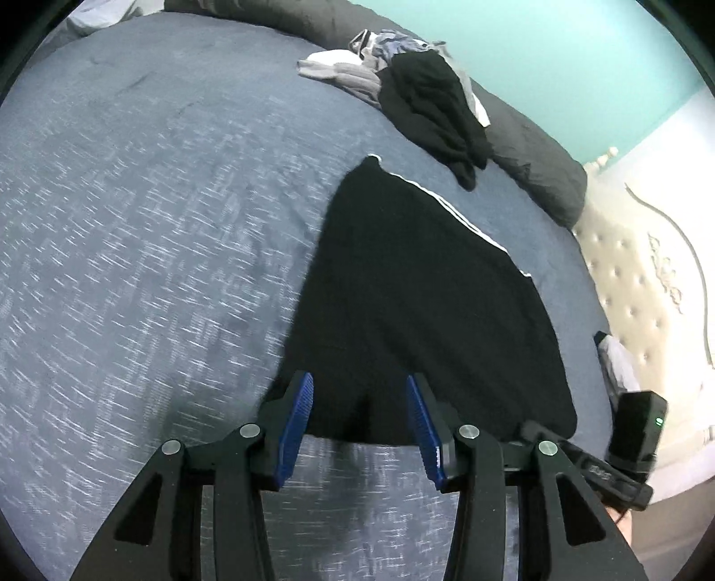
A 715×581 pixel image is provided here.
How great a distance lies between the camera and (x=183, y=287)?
147 mm

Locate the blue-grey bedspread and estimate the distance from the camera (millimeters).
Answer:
(134, 224), 136 millimeters

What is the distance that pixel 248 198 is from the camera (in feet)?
0.649

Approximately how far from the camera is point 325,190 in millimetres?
252

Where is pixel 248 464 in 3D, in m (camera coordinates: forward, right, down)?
(0.063, -0.031, 0.044)

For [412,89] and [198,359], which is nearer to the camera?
[198,359]

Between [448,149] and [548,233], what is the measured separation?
622mm

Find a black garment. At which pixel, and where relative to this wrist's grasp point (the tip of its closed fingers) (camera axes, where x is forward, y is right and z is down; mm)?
[425, 304], offset (118, 61, -36)

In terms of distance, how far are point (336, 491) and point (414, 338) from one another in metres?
0.135

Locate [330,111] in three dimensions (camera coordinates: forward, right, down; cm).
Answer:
(34.5, -4.4, -29.8)

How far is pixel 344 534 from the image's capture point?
0.436ft

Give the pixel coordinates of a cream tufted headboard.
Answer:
(648, 286)

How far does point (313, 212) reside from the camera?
0.755 feet

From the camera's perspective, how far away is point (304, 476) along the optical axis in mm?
143

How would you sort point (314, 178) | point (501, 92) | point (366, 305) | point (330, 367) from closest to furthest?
point (330, 367) < point (366, 305) < point (314, 178) < point (501, 92)

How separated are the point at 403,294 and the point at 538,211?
977mm

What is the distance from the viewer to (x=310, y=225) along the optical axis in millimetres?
223

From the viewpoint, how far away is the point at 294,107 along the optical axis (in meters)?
0.301

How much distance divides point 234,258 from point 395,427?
6.56 inches

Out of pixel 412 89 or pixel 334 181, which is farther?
pixel 412 89
